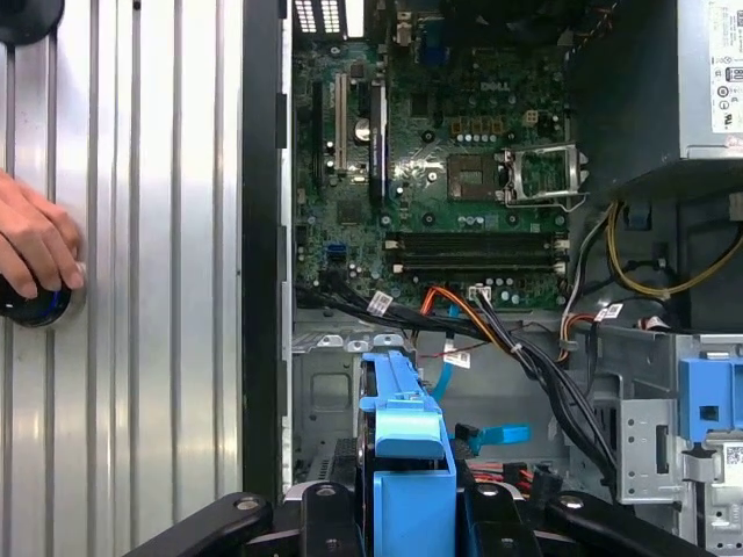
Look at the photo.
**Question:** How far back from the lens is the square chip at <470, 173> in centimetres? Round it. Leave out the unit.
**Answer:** 41

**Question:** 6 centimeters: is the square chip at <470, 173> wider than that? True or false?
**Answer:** false

